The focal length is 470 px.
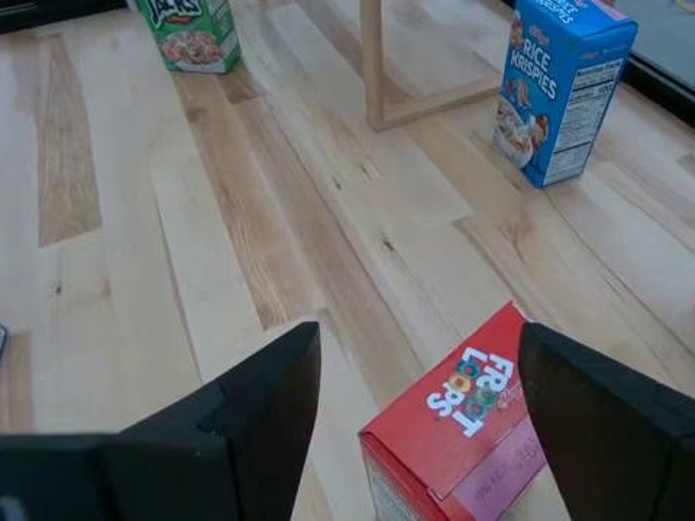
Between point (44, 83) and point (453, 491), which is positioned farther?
point (44, 83)

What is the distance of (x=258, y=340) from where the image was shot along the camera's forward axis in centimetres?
30.6

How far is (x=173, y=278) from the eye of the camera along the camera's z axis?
346 mm

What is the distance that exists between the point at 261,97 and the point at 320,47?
0.370ft

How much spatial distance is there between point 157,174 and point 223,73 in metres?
0.16

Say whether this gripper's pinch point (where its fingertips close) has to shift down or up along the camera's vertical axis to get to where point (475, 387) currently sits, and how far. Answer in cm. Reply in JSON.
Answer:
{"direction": "down", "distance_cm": 2.0}

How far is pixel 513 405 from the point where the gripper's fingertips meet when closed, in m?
0.05

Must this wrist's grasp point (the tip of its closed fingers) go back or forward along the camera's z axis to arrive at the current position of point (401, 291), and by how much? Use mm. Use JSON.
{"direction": "forward", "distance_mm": 211}

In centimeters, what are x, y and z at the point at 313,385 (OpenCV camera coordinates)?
(-0.7, 2.6, 9.6)

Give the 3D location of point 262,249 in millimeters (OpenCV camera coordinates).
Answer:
(-63, -8, 355)

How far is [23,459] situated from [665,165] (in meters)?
0.45

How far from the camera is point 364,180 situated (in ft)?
1.28

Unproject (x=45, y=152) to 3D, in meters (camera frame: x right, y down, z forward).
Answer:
(-0.283, -0.101, 0.457)

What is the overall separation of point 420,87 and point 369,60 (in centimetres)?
10.9

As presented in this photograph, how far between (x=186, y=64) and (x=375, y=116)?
0.779 ft

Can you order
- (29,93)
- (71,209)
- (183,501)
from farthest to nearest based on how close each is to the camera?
(29,93) > (71,209) > (183,501)

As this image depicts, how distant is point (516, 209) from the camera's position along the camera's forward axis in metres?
0.36

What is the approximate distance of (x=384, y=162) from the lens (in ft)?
1.33

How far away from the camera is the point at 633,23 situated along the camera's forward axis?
10.98 inches

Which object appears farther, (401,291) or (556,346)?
(401,291)

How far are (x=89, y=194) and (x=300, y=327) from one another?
1.247 feet

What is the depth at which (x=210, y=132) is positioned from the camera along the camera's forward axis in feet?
1.49

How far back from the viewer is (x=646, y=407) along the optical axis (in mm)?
62

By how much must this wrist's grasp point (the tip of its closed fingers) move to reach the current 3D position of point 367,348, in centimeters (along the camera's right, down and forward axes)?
(-0.5, 3.6, 18.6)

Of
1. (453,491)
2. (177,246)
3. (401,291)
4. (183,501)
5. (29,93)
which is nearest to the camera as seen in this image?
(183,501)

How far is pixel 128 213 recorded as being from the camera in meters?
0.39
